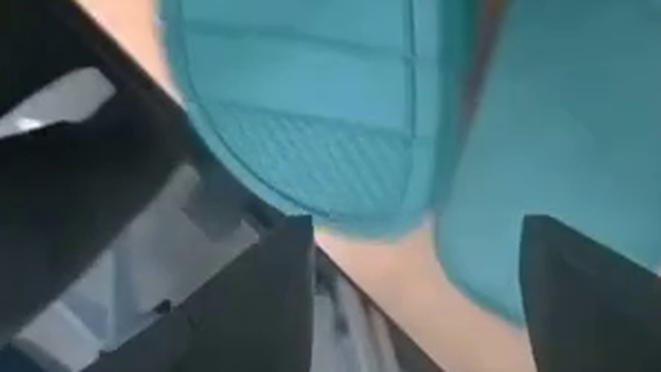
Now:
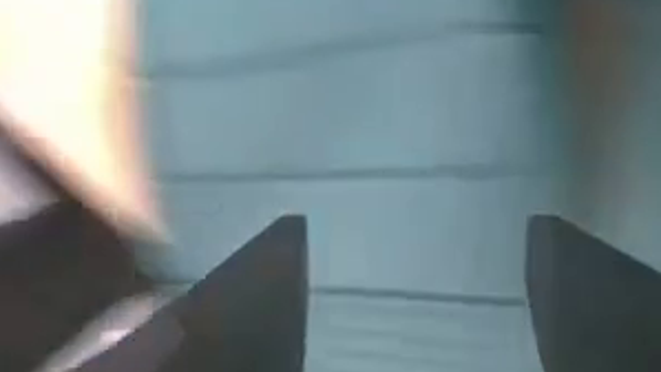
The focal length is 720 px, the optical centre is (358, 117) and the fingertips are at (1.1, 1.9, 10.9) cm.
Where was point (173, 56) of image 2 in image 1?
out of view
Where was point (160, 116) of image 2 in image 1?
out of view
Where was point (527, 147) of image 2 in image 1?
[446, 49]
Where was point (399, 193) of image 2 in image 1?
[354, 62]
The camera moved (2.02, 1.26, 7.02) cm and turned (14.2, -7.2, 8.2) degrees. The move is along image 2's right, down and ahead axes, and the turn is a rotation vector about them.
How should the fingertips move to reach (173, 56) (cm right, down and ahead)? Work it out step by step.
Same point in image 1: out of view, so can't triangulate
Depth ≈ 18.9 cm
Right of the camera = (x - centre x) * depth / focal length = (173 - 358) * 18.9 / 720 = -4.9 cm
Down from the camera = (y - centre y) * depth / focal length = (56 - 117) * 18.9 / 720 = -1.6 cm
Offset = (right, down, depth) - fingertips = (-4.9, -1.6, 18.9) - (1.1, 1.9, 10.9) = (-6.0, -3.5, 8.0) cm
Between the fingers? no
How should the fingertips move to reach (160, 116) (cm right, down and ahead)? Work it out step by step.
Same point in image 1: out of view, so can't triangulate
Depth ≈ 19.6 cm
Right of the camera = (x - centre x) * depth / focal length = (160 - 358) * 19.6 / 720 = -5.4 cm
Down from the camera = (y - centre y) * depth / focal length = (116 - 117) * 19.6 / 720 = 0.0 cm
Offset = (right, down, depth) - fingertips = (-5.4, 0.0, 19.6) - (1.1, 1.9, 10.9) = (-6.5, -1.9, 8.7) cm
Between the fingers? no
